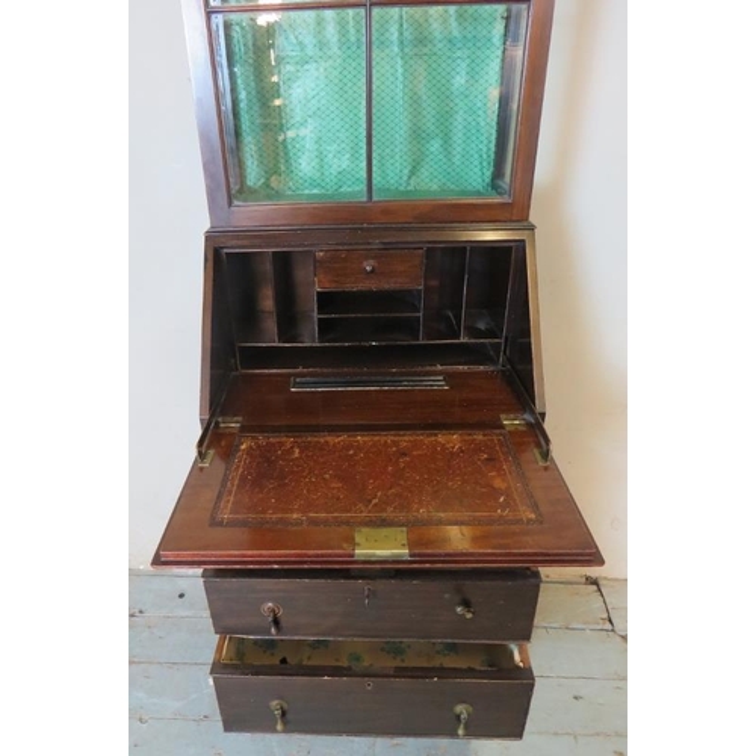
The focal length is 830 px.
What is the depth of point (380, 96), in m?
1.431
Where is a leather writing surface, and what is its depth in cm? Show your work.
Pixel: (374, 481)
Endpoints: (223, 484), (525, 481)
Apparent size = sqrt((525 - 223)^2 + (484 - 481)^2) = 302 px
Actual size ≈ 48.2 cm
Depth = focal length * actual size / apparent size = 830 * 48.2 / 302 = 132.5 cm
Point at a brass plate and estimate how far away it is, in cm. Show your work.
Pixel: (381, 543)
Endpoints: (354, 542), (408, 545)
Apparent size = sqrt((408 - 354)^2 + (545 - 542)^2) = 54 px
Actual size ≈ 8.0 cm
Depth = focal length * actual size / apparent size = 830 * 8.0 / 54 = 123.0 cm
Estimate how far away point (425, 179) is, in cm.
149.2
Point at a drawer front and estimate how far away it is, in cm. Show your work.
Pixel: (377, 607)
Endpoints: (207, 601), (534, 607)
Apparent size = sqrt((534 - 207)^2 + (607 - 601)^2) = 327 px
Actual size ≈ 51.7 cm
Depth = focal length * actual size / apparent size = 830 * 51.7 / 327 = 131.2 cm
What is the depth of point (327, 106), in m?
1.441
